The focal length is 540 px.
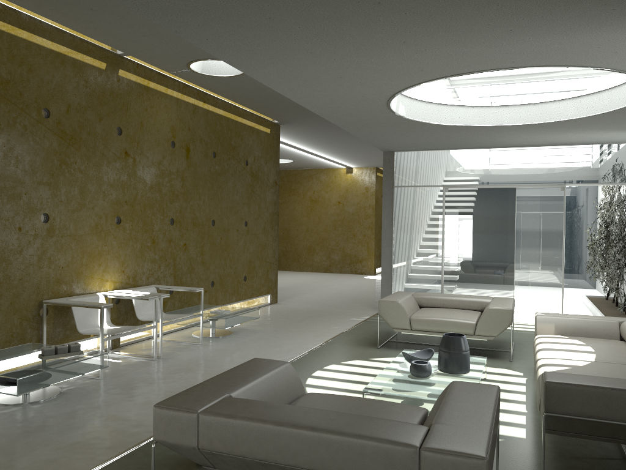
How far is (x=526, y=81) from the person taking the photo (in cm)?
569

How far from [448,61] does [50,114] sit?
372 centimetres

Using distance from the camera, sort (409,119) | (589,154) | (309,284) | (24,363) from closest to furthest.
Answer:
(24,363)
(409,119)
(589,154)
(309,284)

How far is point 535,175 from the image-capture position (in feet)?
27.0

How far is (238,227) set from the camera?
8659mm

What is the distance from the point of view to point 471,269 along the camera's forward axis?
855cm

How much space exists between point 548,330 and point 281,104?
5131 mm

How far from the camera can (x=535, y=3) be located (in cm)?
311

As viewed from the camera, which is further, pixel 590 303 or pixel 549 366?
pixel 590 303

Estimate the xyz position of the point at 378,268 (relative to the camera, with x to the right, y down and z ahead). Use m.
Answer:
(2.08, 1.05, 17.14)

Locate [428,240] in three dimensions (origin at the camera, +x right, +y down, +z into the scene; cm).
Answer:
(189, 9, 884)

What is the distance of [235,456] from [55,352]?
281cm

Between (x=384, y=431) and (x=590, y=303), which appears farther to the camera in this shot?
(x=590, y=303)

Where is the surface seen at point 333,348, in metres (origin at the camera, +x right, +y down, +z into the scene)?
(0.24, 1.32, 6.31)

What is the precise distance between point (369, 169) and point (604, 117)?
416 inches

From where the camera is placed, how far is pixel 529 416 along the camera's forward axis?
4.09m

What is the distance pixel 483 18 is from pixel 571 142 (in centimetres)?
526

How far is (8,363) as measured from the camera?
4.24 meters

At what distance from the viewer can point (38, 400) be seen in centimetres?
425

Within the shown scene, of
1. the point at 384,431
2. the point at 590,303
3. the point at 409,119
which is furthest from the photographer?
the point at 590,303

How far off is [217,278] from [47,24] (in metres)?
4.14

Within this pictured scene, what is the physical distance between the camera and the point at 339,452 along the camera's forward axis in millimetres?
2155

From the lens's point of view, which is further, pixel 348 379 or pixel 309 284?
pixel 309 284
